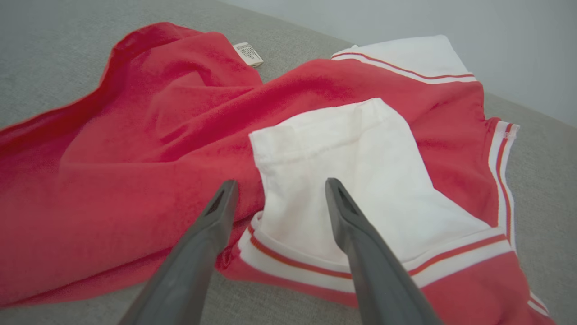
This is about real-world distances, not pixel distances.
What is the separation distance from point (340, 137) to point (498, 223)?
0.126 meters

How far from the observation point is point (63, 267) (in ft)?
0.350

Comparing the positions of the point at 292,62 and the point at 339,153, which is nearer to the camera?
the point at 339,153

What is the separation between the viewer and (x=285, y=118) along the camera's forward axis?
0.152 metres

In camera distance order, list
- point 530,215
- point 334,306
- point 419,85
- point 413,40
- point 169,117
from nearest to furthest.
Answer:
1. point 334,306
2. point 169,117
3. point 530,215
4. point 419,85
5. point 413,40

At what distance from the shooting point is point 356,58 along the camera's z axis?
0.693 feet

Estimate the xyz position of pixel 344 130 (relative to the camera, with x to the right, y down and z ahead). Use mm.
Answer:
(39, -34, 154)

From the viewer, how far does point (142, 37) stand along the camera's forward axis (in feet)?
0.582

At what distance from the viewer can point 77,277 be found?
0.360ft

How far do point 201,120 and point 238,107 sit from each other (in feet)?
0.081

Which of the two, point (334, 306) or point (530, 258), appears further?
point (530, 258)

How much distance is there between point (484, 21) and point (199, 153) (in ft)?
1.659

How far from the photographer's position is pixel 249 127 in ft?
0.481

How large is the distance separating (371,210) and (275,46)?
0.214 meters

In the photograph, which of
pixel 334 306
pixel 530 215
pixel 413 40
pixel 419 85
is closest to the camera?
pixel 334 306

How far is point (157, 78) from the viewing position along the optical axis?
17.4 centimetres

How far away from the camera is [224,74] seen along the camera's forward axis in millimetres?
181

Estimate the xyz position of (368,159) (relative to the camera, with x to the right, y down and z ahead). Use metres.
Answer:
(0.056, -0.014, 0.154)

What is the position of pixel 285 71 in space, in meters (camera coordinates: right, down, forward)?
(-0.004, -0.110, 0.223)

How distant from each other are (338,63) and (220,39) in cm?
10.6

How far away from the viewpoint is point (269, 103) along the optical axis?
0.153 meters

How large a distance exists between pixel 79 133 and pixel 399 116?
0.233m
